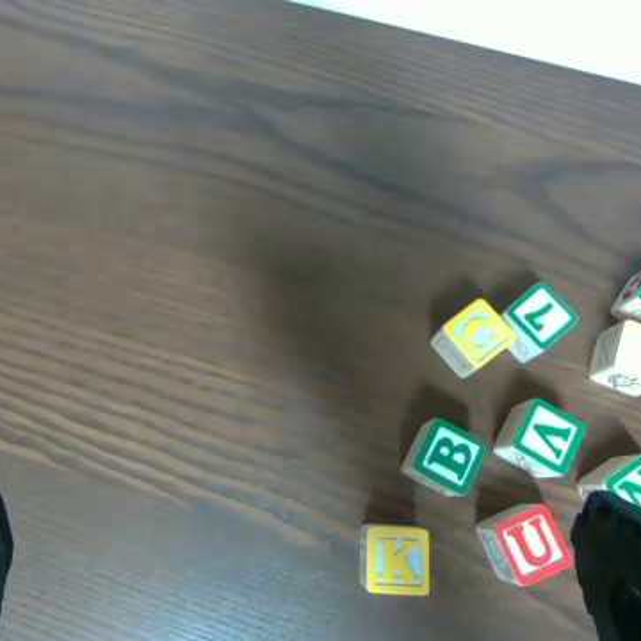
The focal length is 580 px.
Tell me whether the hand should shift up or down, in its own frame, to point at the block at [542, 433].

down

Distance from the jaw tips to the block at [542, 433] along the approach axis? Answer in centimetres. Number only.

16.9

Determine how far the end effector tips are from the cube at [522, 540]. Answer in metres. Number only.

0.229

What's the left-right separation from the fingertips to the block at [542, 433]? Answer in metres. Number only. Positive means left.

-0.130

